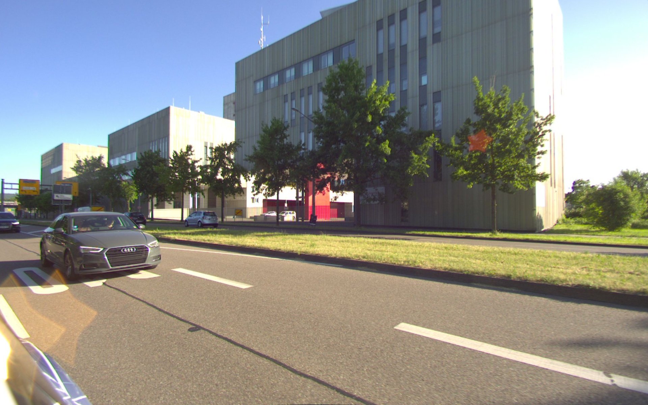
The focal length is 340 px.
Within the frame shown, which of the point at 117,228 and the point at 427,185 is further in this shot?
the point at 427,185

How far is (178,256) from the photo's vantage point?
10469 mm

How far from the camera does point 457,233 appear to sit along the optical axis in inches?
980

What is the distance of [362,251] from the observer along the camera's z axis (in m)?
9.43

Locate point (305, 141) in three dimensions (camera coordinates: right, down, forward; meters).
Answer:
(-1.63, -7.05, 40.65)

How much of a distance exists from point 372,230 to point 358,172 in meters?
5.77

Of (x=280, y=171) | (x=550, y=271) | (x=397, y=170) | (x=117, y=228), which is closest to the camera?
(x=550, y=271)

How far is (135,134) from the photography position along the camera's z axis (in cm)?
7673

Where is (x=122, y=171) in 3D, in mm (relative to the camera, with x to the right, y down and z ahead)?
(-39972, -5909, 68278)

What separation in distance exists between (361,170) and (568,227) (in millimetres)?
19690

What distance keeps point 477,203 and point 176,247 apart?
76.7ft

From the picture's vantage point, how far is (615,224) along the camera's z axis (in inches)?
981

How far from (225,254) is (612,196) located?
29.1m

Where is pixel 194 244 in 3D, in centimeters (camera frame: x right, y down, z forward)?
(-490, 164, 1326)

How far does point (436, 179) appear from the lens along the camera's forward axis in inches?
1168

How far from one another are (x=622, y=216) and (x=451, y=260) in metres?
25.2

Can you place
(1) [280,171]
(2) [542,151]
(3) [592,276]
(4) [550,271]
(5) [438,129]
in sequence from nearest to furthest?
(3) [592,276] → (4) [550,271] → (2) [542,151] → (5) [438,129] → (1) [280,171]

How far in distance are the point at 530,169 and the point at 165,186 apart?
43.5 meters

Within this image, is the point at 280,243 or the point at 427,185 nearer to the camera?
the point at 280,243

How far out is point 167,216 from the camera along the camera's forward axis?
6481 cm

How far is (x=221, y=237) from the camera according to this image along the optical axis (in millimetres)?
15608

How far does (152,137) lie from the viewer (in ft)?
231

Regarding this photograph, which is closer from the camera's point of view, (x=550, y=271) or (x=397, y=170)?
(x=550, y=271)
